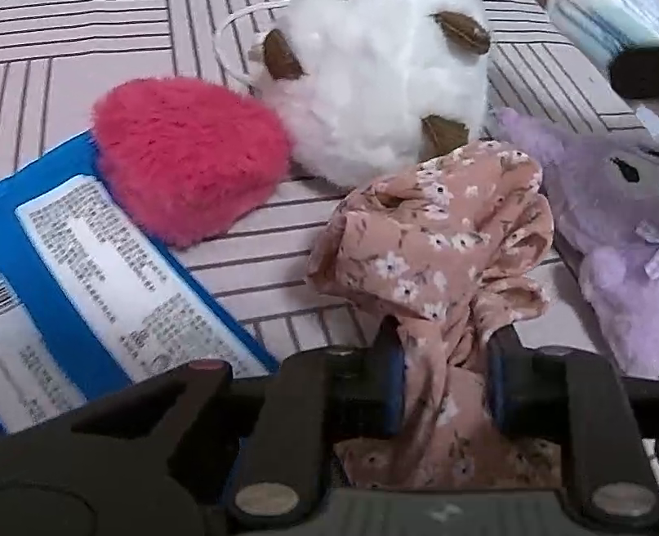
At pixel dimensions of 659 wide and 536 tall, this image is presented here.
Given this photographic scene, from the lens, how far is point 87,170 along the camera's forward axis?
18.3 cm

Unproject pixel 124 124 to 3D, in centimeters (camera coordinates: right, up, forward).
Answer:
(-6.4, 4.2, 17.8)

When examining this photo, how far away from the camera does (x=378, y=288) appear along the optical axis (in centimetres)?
13.1

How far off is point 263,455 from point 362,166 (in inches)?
5.06

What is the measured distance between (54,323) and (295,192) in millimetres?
97

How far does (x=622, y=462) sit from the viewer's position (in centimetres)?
6.7

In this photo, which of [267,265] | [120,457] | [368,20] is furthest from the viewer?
[267,265]

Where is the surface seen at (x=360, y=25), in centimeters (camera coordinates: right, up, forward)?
(0.8, 7.2, 17.2)

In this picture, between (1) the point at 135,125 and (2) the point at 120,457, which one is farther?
(1) the point at 135,125

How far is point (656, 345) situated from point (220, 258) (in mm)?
143

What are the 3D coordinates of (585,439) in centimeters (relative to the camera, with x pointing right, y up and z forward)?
(3.3, -2.4, 7.4)

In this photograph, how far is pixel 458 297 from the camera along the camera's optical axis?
0.434 feet

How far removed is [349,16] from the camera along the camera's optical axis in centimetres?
17.3

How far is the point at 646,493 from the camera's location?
6.0 centimetres

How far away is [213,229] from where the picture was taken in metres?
0.187

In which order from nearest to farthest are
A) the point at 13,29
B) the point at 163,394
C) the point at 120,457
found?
the point at 120,457
the point at 163,394
the point at 13,29

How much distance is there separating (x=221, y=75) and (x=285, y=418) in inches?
7.49

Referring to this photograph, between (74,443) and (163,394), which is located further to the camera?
(163,394)

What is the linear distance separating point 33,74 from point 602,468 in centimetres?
24.6

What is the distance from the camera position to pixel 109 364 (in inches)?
5.98

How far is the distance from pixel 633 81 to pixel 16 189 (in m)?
0.192

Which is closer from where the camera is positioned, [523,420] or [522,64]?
[523,420]

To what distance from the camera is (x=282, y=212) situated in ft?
0.683
